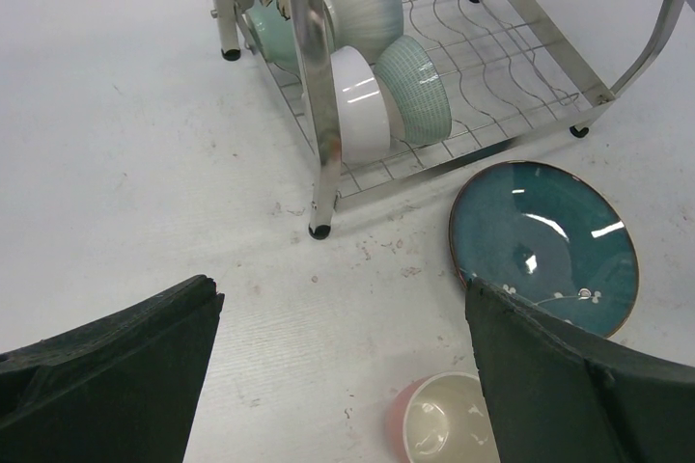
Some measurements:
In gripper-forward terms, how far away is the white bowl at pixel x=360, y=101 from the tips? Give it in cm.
22.9 centimeters ahead.
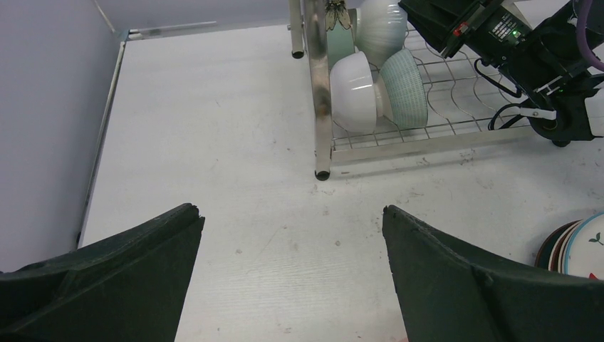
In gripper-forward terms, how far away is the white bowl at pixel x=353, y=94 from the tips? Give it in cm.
24.1 centimeters ahead.
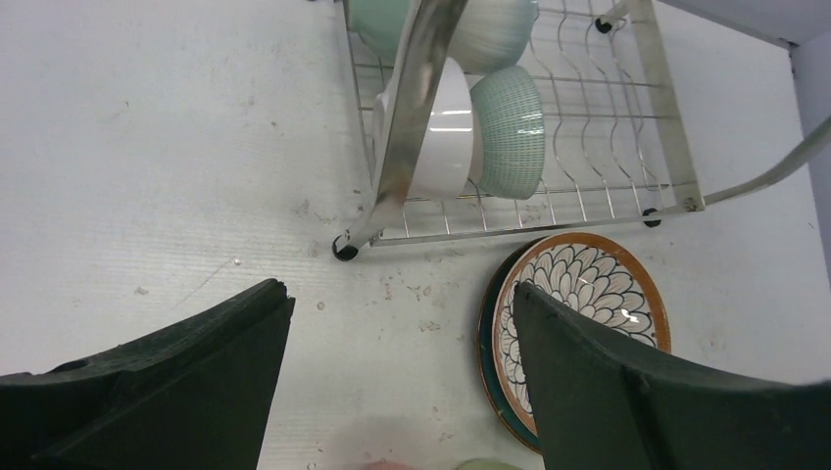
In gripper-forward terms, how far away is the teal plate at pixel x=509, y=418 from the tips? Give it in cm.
3.1 centimeters ahead.
